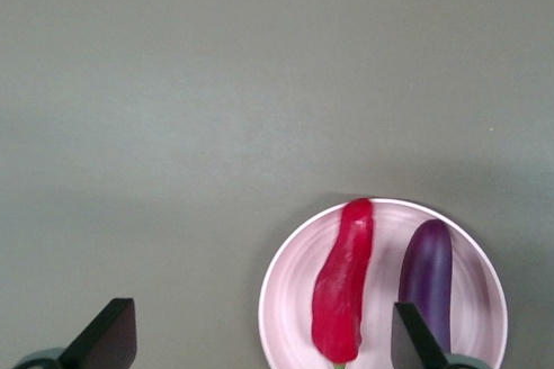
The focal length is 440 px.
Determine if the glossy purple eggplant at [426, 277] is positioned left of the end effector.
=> no
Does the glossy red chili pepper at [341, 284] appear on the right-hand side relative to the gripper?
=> yes
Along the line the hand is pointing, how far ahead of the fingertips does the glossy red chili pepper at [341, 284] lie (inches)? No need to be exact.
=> 7 in
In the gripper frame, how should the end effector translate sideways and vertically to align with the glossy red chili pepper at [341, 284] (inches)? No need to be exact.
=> right: 2 in / down: 2 in
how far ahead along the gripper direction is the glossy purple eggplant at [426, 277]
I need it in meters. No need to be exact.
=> 0.16 m
